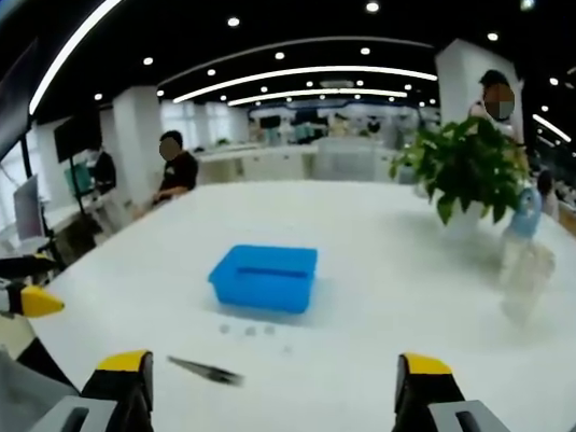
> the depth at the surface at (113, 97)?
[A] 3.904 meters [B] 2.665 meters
[B] 2.665 meters
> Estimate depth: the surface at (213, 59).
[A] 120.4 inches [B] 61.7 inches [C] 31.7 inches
[A] 120.4 inches
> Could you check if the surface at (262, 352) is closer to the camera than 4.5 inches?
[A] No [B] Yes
[A] No
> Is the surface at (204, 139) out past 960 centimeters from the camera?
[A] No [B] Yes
[A] No
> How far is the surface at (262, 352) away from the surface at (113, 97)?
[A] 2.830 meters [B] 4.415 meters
[B] 4.415 meters
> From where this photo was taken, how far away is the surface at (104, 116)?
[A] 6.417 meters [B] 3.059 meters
[B] 3.059 meters
